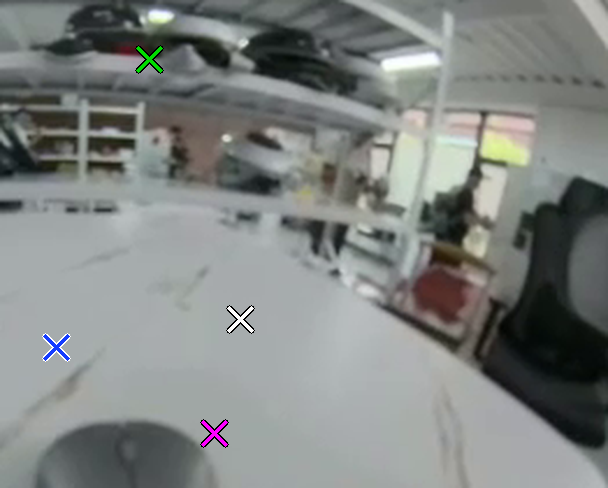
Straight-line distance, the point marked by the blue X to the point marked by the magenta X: 11 centimeters.
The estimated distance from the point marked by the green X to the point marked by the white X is 103 centimeters.
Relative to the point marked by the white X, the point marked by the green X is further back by 72 centimeters.
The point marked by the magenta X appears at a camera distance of 14 centimeters.
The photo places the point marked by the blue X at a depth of 16 centimeters.
